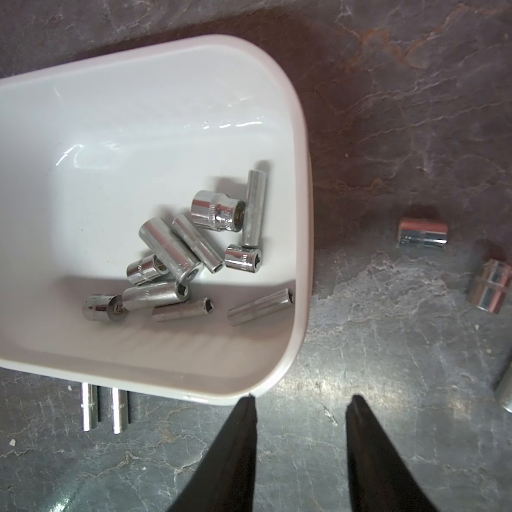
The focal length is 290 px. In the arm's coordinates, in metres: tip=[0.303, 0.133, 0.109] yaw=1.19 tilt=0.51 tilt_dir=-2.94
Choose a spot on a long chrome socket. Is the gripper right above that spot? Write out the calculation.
Long chrome socket: at (277, 301)
Going straight down, the gripper lands at: (342, 327)
Offset right in the image ≈ -0.041 m
Offset up in the image ≈ 0.015 m
Image right, in the arm's axes = (cos(yaw), sin(yaw)) = (cos(1.19), sin(1.19)) = (0.372, 0.928)
Image up, in the arm's axes = (-sin(yaw), cos(yaw)) = (-0.928, 0.372)
Move = offset right × image right + offset up × image up = -0.041 × (0.372, 0.928) + 0.015 × (-0.928, 0.372) = (-0.029, -0.032) m
Goal = tip + move = (0.303, 0.133) + (-0.029, -0.032) = (0.274, 0.101) m
Distance to move = √((-0.029)² + (-0.032)²) = 0.043 m
Lined up (within 0.02 m)? 0.043 ≥ 0.02, so no
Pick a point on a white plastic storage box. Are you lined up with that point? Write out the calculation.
White plastic storage box: at (84, 148)
Going straight down, the gripper lands at: (342, 327)
Offset right in the image ≈ -0.207 m
Offset up in the image ≈ 0.120 m
Image right, in the arm's axes = (cos(yaw), sin(yaw)) = (cos(1.19), sin(1.19)) = (0.372, 0.928)
Image up, in the arm's axes = (-sin(yaw), cos(yaw)) = (-0.928, 0.372)
Move = offset right × image right + offset up × image up = -0.207 × (0.372, 0.928) + 0.120 × (-0.928, 0.372) = (-0.188, -0.147) m
Goal = tip + move = (0.303, 0.133) + (-0.188, -0.147) = (0.115, -0.014) m
Distance to move = √((-0.188)² + (-0.147)²) = 0.239 m
Lined up (within 0.02 m)? 0.239 ≥ 0.02, so no
